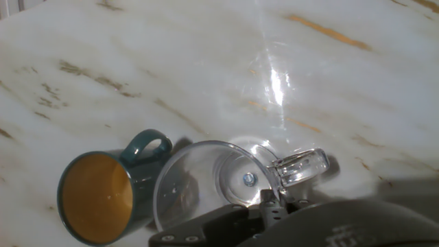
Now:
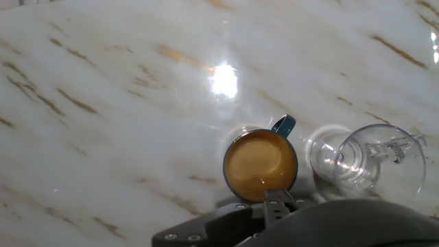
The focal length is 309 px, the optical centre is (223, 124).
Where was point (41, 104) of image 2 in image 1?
out of view
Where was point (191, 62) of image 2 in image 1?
[88, 76]
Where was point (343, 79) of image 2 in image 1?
[253, 77]
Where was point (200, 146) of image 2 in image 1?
hidden
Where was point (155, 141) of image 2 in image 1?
[59, 165]
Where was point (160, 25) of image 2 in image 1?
[59, 40]
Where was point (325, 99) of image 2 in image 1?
[232, 104]
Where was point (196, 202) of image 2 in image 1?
hidden
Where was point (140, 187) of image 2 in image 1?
[48, 215]
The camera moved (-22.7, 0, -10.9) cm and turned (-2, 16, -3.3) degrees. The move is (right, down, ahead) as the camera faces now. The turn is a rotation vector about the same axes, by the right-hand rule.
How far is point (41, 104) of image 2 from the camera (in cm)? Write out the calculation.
Same point in image 1: out of view, so can't triangulate
Estimated depth ≈ 45.1 cm
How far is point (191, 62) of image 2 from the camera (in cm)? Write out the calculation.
Same point in image 1: (88, 76)
Lens distortion: small
Corrected for the turn = (88, 76) rotated by (2, -16, 3.3) degrees = (-30, 43)
Disparity in x = -30 - 191 = -221 px
Pixels from centre = -30 - 223 = -253 px
Depth = (focal length * move right - pixels from centre * move ahead) / disparity = (309 * (-22.7) - (-253) * (-10.9)) / (-221) = (-7014.3 - 2757.7) / (-221) = -9772 / (-221) = 44.2 cm
